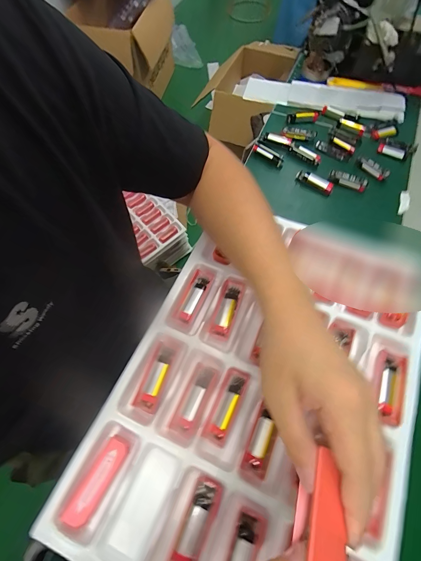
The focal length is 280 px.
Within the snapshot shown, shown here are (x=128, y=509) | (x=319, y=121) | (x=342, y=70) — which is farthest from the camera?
(x=342, y=70)

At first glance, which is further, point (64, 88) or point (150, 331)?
point (150, 331)

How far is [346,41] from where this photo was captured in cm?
61.9

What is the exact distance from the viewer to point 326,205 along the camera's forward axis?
0.514 meters

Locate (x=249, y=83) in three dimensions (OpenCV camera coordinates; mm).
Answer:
(96, -487, 685)

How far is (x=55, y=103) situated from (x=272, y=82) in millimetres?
641

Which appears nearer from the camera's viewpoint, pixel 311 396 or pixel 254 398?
pixel 311 396

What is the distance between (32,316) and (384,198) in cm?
55.8

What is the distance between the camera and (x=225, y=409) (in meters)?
0.317

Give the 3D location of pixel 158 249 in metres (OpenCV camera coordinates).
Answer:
(-0.204, -0.123, 1.081)

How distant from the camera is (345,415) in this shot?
174mm

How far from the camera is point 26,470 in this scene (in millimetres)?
446

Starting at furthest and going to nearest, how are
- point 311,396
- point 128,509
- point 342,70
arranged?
point 342,70, point 128,509, point 311,396

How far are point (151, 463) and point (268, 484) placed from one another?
0.129m

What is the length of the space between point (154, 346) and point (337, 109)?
622 mm

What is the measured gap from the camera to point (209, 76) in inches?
86.62

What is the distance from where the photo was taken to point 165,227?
1.125 m

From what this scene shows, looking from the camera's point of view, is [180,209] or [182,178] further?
[180,209]

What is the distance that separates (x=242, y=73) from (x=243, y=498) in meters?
2.005

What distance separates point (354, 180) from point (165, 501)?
563 millimetres

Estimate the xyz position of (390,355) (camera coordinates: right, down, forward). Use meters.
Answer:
(0.219, 0.091, 0.336)

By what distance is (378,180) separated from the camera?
0.525m

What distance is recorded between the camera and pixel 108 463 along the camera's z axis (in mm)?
287
